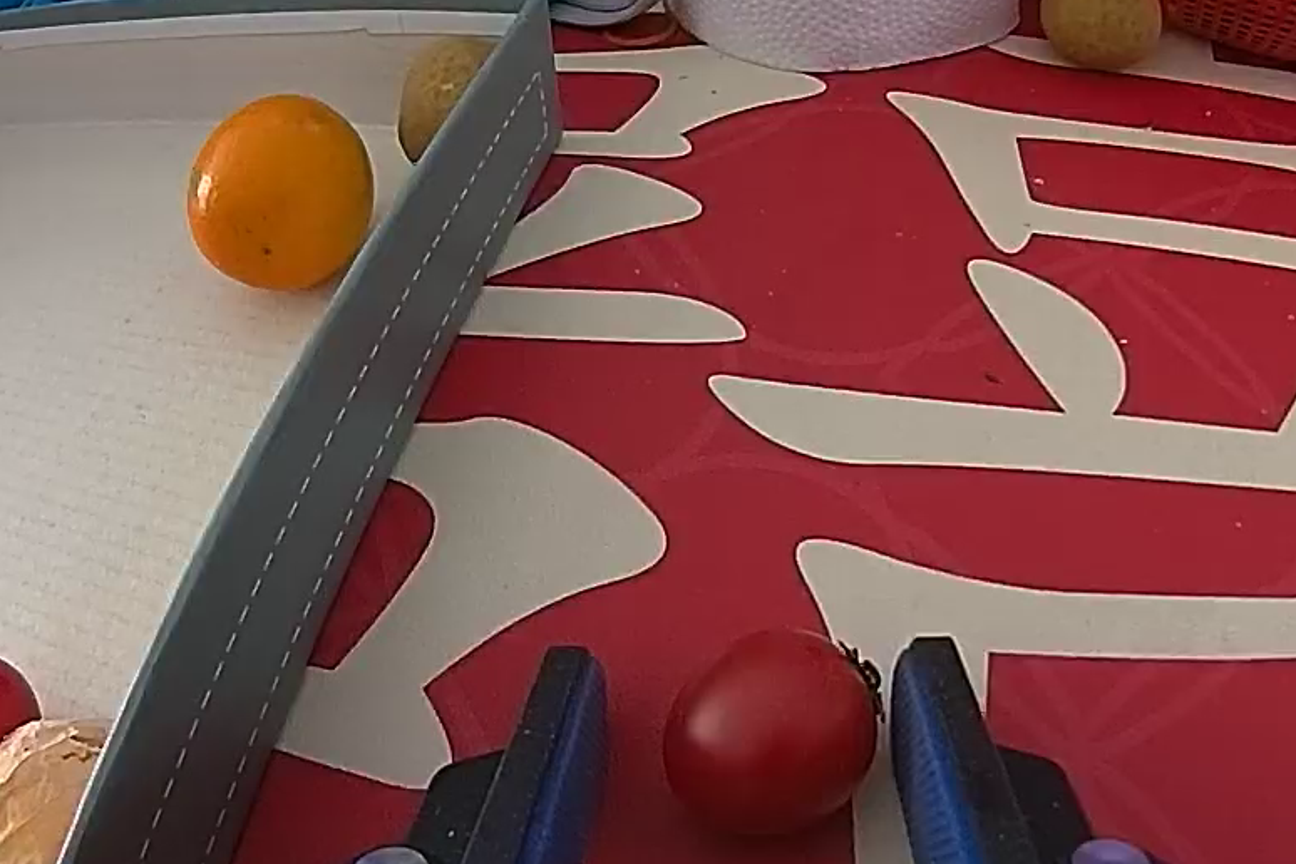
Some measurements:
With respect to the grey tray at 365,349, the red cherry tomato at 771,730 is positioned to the right in the frame.
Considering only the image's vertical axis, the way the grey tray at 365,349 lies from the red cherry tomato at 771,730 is up.
